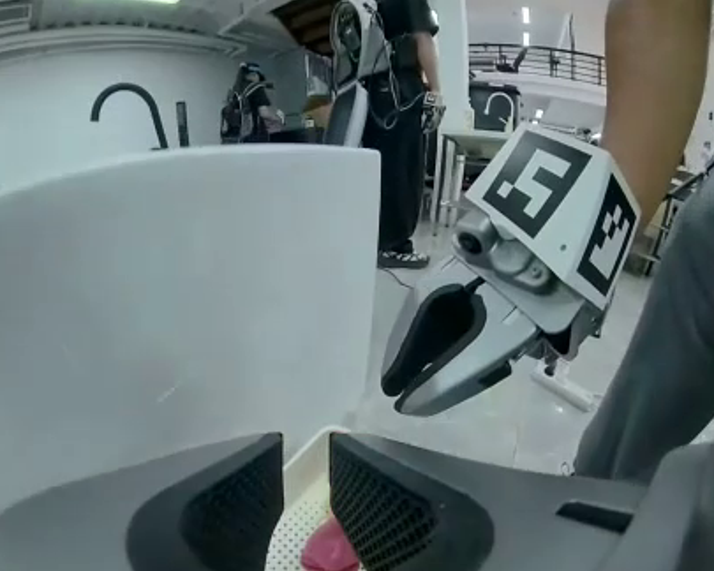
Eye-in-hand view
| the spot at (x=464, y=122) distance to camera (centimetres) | 217 |
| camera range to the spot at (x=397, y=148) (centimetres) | 122 |
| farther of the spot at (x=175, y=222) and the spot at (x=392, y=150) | spot at (x=392, y=150) |
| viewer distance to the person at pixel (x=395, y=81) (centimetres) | 111 |
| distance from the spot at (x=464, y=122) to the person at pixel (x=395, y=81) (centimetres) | 140 |
